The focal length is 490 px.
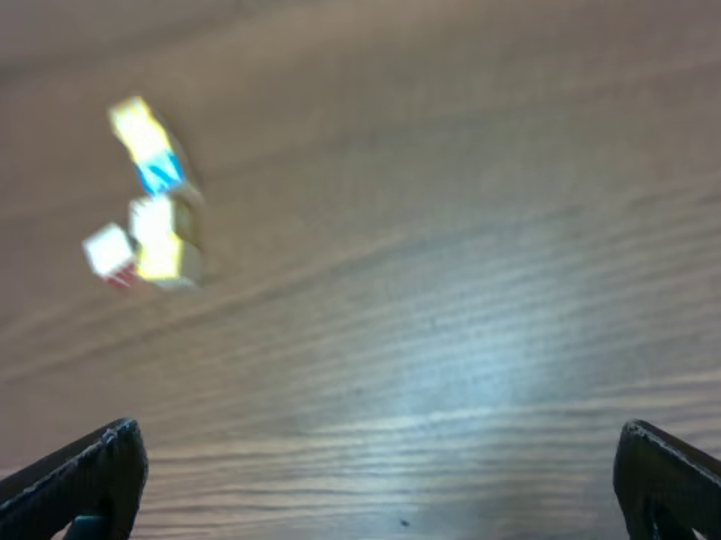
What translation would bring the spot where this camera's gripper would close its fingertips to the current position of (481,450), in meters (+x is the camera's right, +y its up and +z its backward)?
(0.071, -0.076, -0.199)

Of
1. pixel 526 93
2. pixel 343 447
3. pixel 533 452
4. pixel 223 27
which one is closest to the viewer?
pixel 533 452

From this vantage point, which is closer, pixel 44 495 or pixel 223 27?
pixel 44 495

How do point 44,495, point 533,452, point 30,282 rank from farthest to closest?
point 30,282
point 533,452
point 44,495

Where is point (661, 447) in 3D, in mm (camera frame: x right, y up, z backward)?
(50, -30, -79)

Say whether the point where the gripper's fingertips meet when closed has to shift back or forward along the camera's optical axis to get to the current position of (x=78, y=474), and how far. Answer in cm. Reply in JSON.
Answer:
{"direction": "back", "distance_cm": 1.9}

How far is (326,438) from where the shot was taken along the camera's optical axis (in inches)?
12.55

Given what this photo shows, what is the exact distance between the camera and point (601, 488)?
272 millimetres

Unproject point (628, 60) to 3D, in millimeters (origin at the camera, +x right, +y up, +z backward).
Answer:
(197, 154, -347)

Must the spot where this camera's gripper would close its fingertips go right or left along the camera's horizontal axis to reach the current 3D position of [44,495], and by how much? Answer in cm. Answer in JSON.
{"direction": "left", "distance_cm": 4.7}

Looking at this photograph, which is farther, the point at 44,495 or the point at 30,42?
the point at 30,42

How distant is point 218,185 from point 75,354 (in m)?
0.172

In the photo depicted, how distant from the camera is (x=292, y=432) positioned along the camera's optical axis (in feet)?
1.068

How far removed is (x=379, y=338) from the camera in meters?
0.330

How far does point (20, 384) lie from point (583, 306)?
16.63 inches

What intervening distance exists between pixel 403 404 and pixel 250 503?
0.390 ft

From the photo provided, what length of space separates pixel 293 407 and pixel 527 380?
0.154m

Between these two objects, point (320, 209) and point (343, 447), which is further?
point (320, 209)

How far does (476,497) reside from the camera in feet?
0.942

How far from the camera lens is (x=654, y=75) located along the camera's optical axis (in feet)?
1.110

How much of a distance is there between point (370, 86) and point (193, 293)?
21.6 centimetres

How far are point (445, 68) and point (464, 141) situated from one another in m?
0.070

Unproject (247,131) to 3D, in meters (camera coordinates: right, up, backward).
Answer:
(-0.094, 0.116, -0.410)

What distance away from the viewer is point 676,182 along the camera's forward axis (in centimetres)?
31.2

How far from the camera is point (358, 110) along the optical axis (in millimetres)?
390

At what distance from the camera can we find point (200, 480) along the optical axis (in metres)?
0.331

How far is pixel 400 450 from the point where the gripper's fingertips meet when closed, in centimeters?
22.6
